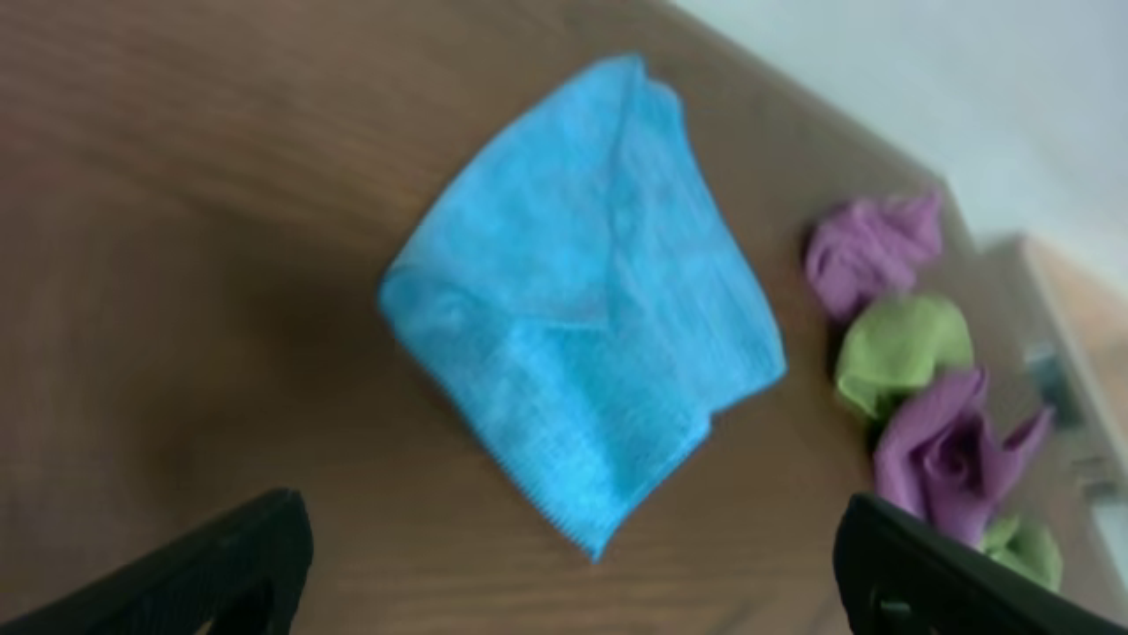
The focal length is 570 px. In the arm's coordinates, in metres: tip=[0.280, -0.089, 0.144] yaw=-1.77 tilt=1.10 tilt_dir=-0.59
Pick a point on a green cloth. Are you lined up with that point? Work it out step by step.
Green cloth: at (906, 337)
Where the gripper would land, going straight down: (309, 582)
Error right in the picture ≈ 0.395 m
Error up in the picture ≈ 0.193 m
Picture right, in the arm's axes = (cos(yaw), sin(yaw)) = (cos(-1.77), sin(-1.77)) = (-0.198, -0.980)
Picture up, in the arm's axes = (-sin(yaw), cos(yaw)) = (0.980, -0.198)
Move = error right · picture right + error up · picture up = 0.395 · (-0.198, -0.980) + 0.193 · (0.980, -0.198) = (0.111, -0.425) m
New position = tip + move = (0.280, -0.089) + (0.111, -0.425) = (0.391, -0.514) m
Length of the move = √(0.111² + (-0.425)²) = 0.439 m
Lined up (within 0.02 m)? 0.439 ≥ 0.02, so no
